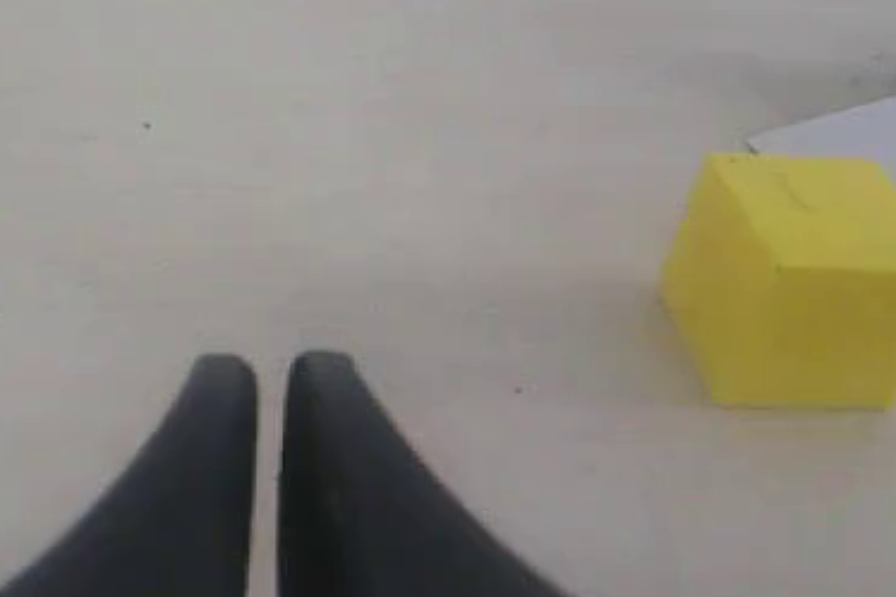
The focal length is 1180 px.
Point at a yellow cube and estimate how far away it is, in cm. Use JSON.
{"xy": [808, 281], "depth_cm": 35.7}
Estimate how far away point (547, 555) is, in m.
0.326
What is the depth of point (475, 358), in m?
0.391
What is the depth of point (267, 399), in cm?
10.2
